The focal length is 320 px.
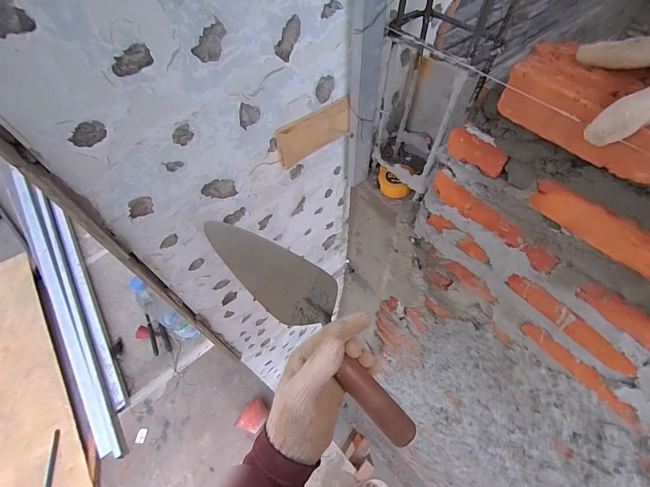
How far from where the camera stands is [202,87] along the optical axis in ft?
1.07

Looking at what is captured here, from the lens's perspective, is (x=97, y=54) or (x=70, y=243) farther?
(x=70, y=243)

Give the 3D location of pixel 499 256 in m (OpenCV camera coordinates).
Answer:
(0.254, 0.019, 0.459)

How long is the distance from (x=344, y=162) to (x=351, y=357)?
37.5cm

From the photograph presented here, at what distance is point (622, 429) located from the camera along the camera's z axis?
1.526 ft

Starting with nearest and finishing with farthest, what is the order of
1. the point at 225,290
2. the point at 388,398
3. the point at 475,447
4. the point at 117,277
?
the point at 388,398 → the point at 225,290 → the point at 475,447 → the point at 117,277

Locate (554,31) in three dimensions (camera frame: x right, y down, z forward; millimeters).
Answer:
(579, -536, 796)

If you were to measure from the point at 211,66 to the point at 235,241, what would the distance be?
0.18 meters

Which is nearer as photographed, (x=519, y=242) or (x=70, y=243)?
(x=519, y=242)

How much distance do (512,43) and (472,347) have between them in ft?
2.20

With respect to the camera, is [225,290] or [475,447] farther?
[475,447]

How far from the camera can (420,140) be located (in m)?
0.59

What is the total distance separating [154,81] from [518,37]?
2.521ft

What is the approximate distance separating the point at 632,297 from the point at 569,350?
0.15 metres

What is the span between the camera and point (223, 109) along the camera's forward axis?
0.36 m

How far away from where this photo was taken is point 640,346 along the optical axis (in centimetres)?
37.3

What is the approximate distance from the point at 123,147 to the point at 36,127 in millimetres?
65

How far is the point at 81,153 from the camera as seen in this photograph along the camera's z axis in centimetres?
29.1

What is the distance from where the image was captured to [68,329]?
3.174ft

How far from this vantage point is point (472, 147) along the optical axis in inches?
15.72

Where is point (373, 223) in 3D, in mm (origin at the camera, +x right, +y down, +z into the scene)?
(103, -44, 672)

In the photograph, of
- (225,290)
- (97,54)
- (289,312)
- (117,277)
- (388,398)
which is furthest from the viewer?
(117,277)

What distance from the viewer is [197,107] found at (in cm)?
33.7
